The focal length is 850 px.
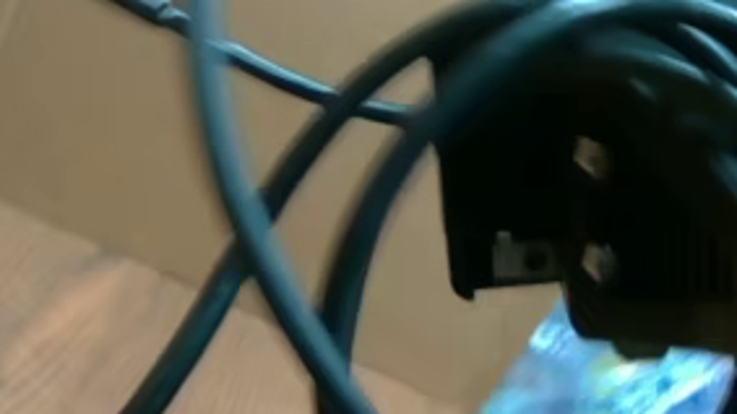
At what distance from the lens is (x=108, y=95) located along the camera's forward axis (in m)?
0.799

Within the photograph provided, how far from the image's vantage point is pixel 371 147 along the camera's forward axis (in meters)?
0.816

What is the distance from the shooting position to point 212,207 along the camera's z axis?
838 mm

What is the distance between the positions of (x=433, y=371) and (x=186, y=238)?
0.967 ft

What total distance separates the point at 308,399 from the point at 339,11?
0.358m

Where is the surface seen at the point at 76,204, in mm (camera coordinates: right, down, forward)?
(-282, -2, 835)

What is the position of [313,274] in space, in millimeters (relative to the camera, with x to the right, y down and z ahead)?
(-54, 70, 865)

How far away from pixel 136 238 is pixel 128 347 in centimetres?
15.6

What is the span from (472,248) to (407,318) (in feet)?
2.299

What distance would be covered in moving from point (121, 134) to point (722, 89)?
0.748 metres

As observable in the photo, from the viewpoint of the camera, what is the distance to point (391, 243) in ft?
2.798

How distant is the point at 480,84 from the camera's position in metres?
0.108

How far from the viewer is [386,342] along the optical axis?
0.890 m

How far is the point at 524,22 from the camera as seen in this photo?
11.1cm

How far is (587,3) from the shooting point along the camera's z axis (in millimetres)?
114

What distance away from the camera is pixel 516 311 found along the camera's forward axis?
0.885 metres

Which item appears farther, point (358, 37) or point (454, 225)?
point (358, 37)

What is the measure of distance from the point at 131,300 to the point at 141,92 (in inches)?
7.60

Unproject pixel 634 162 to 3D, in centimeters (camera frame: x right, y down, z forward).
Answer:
(4.9, -0.8, 15.3)
